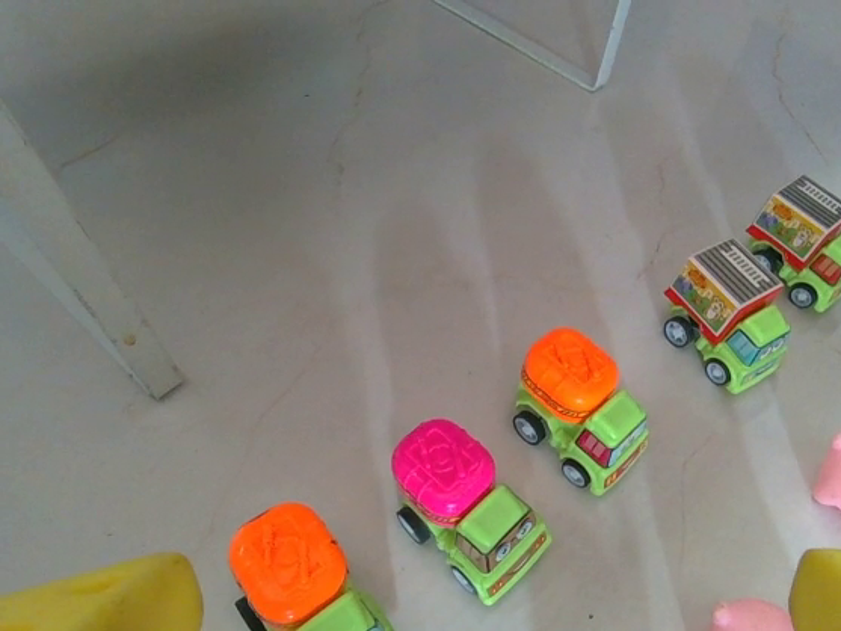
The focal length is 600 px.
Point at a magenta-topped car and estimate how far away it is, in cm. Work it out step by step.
Pixel: (467, 506)
Edges: (398, 443), (526, 570)
Size in the image = sqrt((526 - 398)^2 + (570 - 443)^2) = 180 px
Physical size: about 5.5 cm
Depth = focal length * physical size / size in the image = 600 * 5.5 / 180 = 18.3 cm
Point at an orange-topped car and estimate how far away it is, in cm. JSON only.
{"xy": [310, 603], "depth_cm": 14.7}
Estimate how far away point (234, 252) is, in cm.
24.9
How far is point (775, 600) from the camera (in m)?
0.193
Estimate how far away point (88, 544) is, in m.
0.180
